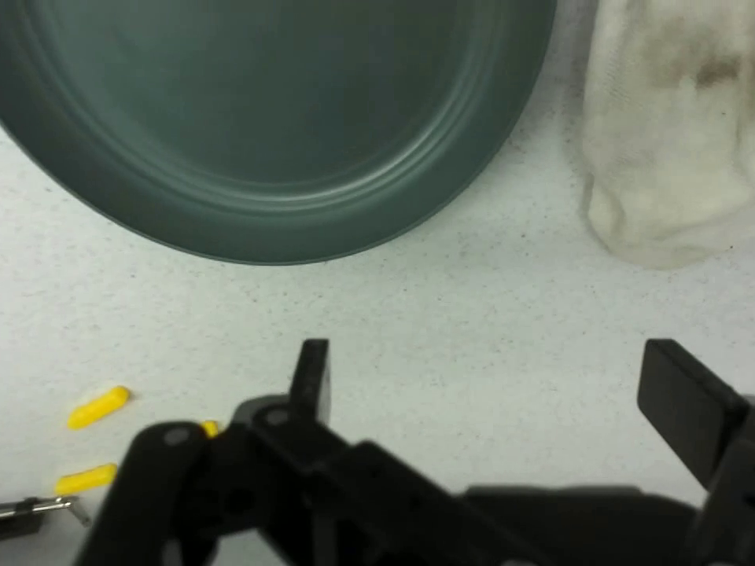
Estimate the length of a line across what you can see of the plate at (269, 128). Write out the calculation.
Physical size: about 23.3 cm
Edges: (9, 132), (509, 132)
Apparent size = 509 - 9 = 500 px
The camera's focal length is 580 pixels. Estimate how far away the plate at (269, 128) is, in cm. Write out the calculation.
Distance from the camera = focal length * physical size / apparent size = 580 * 23.3 / 500 = 27.0 cm
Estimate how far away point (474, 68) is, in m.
0.277
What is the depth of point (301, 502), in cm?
10.4
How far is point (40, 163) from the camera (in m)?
0.271
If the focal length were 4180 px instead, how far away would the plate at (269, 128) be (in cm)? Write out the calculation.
Distance from the camera = focal length * physical size / apparent size = 4180 * 23.3 / 500 = 194.8 cm
